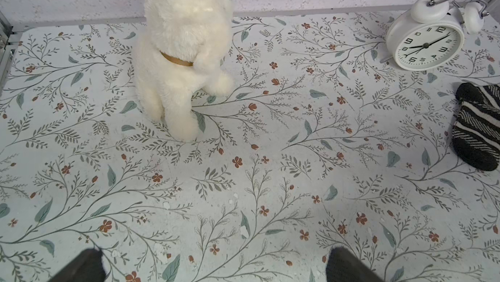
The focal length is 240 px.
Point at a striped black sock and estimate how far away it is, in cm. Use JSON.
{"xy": [492, 104], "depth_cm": 46.3}
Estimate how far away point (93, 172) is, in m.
0.365
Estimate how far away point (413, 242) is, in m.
0.346
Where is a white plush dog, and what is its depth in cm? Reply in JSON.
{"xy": [181, 50], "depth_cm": 28.6}
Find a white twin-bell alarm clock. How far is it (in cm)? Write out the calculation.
Location: (425, 36)
Opposite edges: (415, 2), (458, 52)
Size in pixels = √((458 - 415)² + (52 - 2)²) = 66 px
Actual size ≈ 11.6 cm
Depth = focal length · actual size / size in pixels = 240 · 11.6 / 66 = 42.2 cm
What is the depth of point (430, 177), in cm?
39.5
